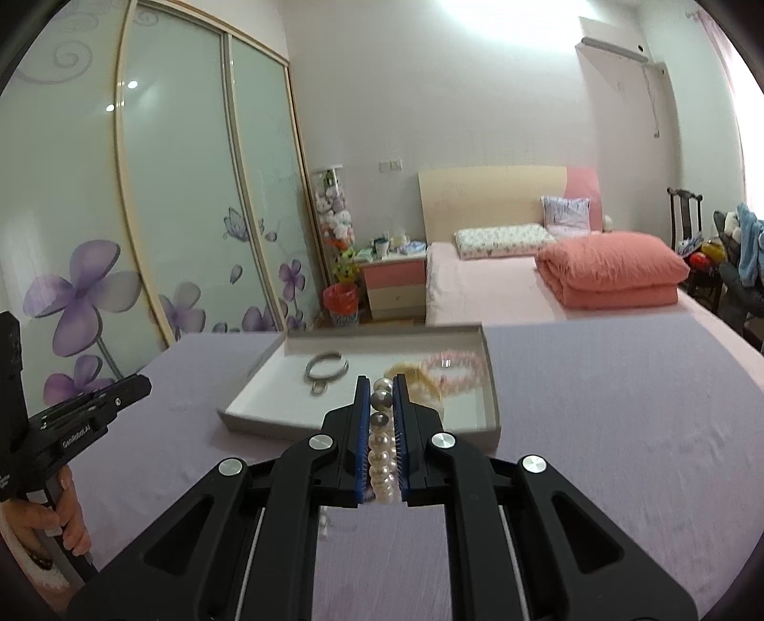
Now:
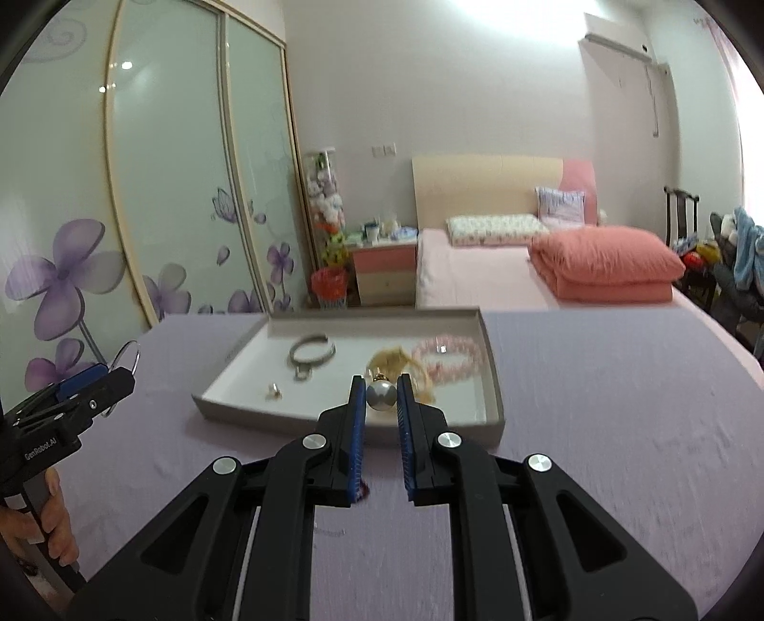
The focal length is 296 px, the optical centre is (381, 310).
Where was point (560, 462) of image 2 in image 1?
[555, 464]
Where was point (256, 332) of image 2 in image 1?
[273, 351]
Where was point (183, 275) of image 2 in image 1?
[197, 293]
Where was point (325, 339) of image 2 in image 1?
[338, 356]
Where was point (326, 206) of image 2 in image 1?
[336, 222]
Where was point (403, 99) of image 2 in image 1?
[407, 113]
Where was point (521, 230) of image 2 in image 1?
[527, 240]
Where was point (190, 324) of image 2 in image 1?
[209, 342]
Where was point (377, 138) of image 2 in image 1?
[383, 154]
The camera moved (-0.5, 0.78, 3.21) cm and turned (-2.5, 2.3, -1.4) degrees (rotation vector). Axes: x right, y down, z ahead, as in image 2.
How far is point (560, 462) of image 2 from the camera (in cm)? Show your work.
Match in image 1: (555, 464)
Lens distortion: too large to triangulate
Depth by eye ≈ 19.6 cm
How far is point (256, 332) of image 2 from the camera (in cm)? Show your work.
Match in image 1: (273, 351)
Lens distortion: too large to triangulate
Depth by eye ≈ 42.3 cm
